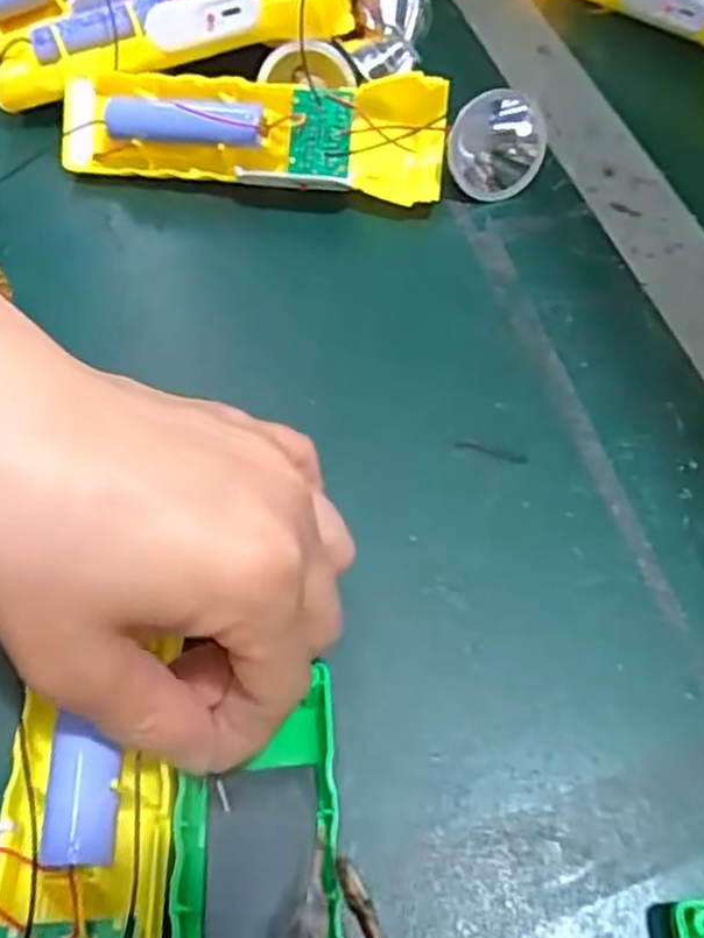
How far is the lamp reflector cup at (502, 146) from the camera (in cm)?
34.9
